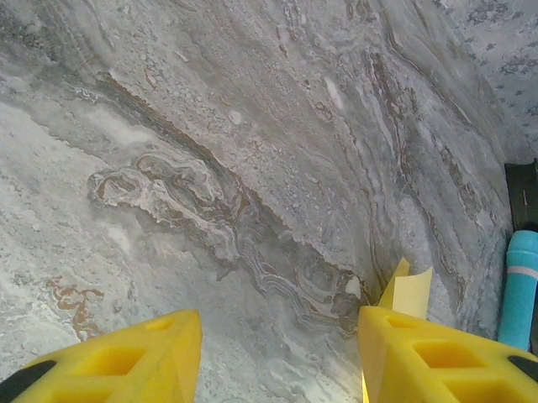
The image puts the paper @ (408,295) at a depth of 29.7 cm.
For the fingers to line up with the paper @ (408,295), the hand should shift 11.9 cm right.
